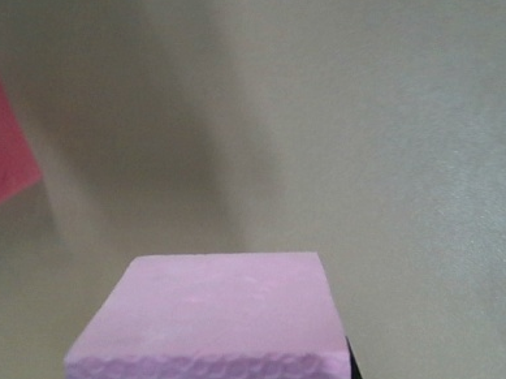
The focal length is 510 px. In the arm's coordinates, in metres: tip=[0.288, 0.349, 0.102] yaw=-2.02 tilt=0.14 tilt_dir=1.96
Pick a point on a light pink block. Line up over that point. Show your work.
Light pink block: at (208, 371)
Going straight down, the gripper lands at: (255, 239)
Offset right in the image ≈ 0.004 m
Offset up in the image ≈ 0.029 m, after correcting for the viewing angle (in raw pixels, the point is below the landing spot)
Image right, in the arm's axes = (cos(yaw), sin(yaw)) = (cos(-2.02), sin(-2.02)) = (-0.434, -0.901)
Image up, in the arm's axes = (-sin(yaw), cos(yaw)) = (0.901, -0.434)
Move = offset right × image right + offset up × image up = 0.004 × (-0.434, -0.901) + 0.029 × (0.901, -0.434) = (0.024, -0.016) m
Target = tip + move = (0.288, 0.349) + (0.024, -0.016) = (0.312, 0.333) m
Distance to move = √(0.024² + (-0.016)²) = 0.029 m
Lined up to begin with (within 0.02 m)? 0.029 ≥ 0.02, so no
